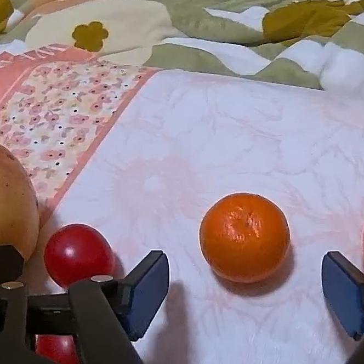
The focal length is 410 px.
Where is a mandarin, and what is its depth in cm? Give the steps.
Location: (244, 236)
Edge pixels: (235, 193), (253, 283)
Size in pixels = √((253 − 235)² + (283 − 193)²) = 92 px
Physical size ≈ 3.8 cm
Depth = focal length × physical size ÷ size in pixels = 410 × 3.8 ÷ 92 = 16.9 cm
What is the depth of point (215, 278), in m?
0.175
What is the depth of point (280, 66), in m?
0.503
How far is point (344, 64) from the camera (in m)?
0.505
